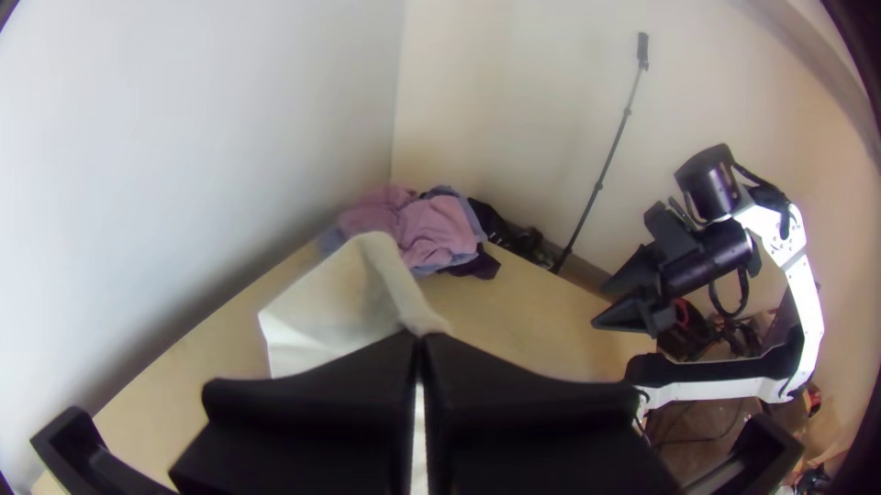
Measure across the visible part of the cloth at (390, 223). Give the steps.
True size ≈ 25.3 cm
Opposite edges: (343, 214), (476, 241)
Size in pixels = √((476 - 343)² + (241 - 214)²) = 136 px
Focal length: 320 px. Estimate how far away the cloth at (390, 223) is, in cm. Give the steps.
Depth = focal length · true size / size in pixels = 320 · 25.3 / 136 = 59.5 cm
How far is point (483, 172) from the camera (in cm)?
189.3
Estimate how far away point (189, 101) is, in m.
0.425
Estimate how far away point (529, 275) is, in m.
0.646
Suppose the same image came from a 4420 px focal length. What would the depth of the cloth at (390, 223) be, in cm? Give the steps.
Depth = focal length · true size / size in pixels = 4420 · 25.3 / 136 = 822.2 cm
